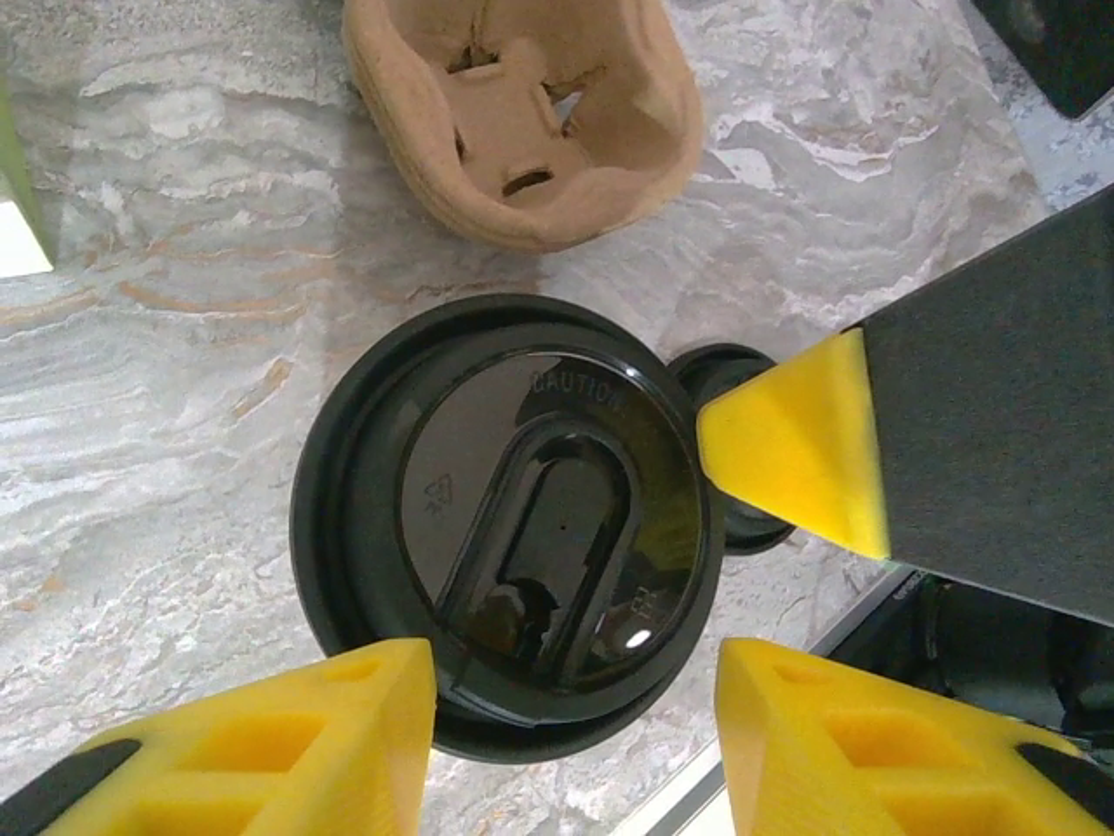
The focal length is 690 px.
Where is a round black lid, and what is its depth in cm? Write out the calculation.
Location: (505, 504)
Edge pixels: (343, 378), (681, 664)
Size in pixels = sqrt((681 - 343)**2 + (664 - 378)**2) = 443 px
True size ~ 8.1 cm
Depth = focal length * true size / size in pixels = 690 * 8.1 / 443 = 12.6 cm
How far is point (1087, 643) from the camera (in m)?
0.249
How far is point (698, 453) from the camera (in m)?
0.134
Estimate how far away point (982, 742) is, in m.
0.062
